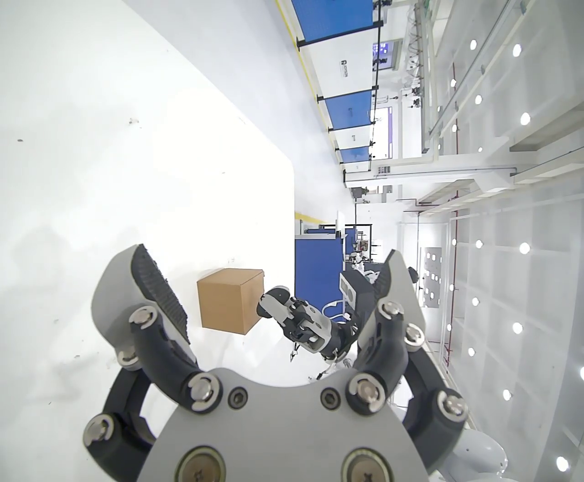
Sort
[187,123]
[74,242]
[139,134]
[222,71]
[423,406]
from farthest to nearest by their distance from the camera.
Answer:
[222,71] → [187,123] → [139,134] → [74,242] → [423,406]

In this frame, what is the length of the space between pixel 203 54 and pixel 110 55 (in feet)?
4.957

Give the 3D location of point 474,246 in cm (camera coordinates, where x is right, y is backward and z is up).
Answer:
(558.8, -616.3, 2.8)

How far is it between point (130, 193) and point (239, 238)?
24.3cm

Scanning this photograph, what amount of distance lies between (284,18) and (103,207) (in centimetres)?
352.5

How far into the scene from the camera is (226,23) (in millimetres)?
1465

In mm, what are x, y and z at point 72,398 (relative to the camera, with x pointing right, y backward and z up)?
(-194, -180, -138)

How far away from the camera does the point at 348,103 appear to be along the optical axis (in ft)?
13.613

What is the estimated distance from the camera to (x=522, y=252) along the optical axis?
4.755m

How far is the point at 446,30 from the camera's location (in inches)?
189.41

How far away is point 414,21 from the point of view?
481.4 cm

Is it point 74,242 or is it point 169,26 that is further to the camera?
point 169,26

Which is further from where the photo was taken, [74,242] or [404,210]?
[404,210]

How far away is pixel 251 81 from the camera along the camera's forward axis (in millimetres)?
1830

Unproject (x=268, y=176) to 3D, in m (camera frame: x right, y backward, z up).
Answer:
(-0.043, -0.588, 0.191)

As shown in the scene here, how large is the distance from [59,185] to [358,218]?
7.206 meters

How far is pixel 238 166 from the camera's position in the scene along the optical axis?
17.73 inches

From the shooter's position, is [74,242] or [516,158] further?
[516,158]

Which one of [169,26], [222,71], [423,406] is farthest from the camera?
[222,71]

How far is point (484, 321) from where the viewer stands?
5.682 m

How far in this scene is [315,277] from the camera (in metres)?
1.338

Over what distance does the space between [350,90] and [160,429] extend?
4.883 meters

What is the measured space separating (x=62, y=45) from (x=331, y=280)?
51.39 inches
